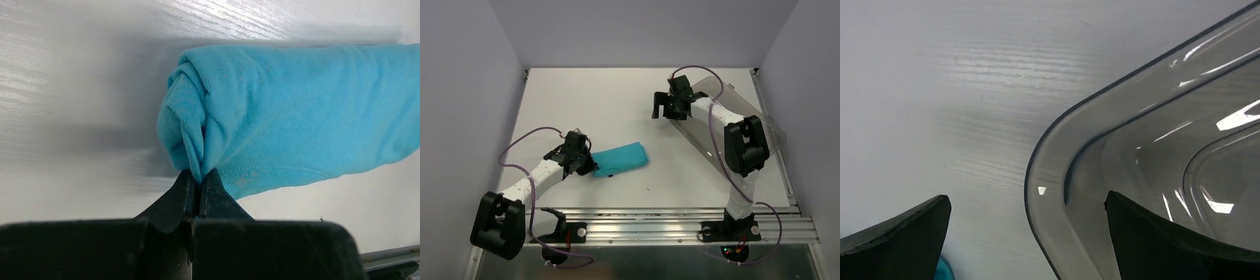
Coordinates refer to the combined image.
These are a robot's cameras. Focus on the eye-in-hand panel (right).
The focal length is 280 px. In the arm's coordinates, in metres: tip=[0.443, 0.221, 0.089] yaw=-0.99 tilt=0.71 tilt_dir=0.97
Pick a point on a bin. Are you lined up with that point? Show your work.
Bin: at (1048, 172)
Going straight down, the gripper lands at: (1053, 174)
Offset right in the picture ~ -0.003 m
Offset up in the picture ~ 0.001 m
Picture right, in the arm's axes = (cos(yaw), sin(yaw)) = (cos(-0.99), sin(-0.99)) = (0.549, -0.836)
Picture up, in the arm's axes = (-sin(yaw), cos(yaw)) = (0.836, 0.549)
Move = offset right * picture right + offset up * picture up = -0.003 * (0.549, -0.836) + 0.001 * (0.836, 0.549) = (-0.001, 0.003) m
Target = tip + move = (0.443, 0.221) + (-0.001, 0.003) = (0.442, 0.224) m
Distance to move = sqrt((-0.001)**2 + 0.003**2) = 0.003 m
Lined up (within 0.02 m)? 0.003 < 0.02, so yes
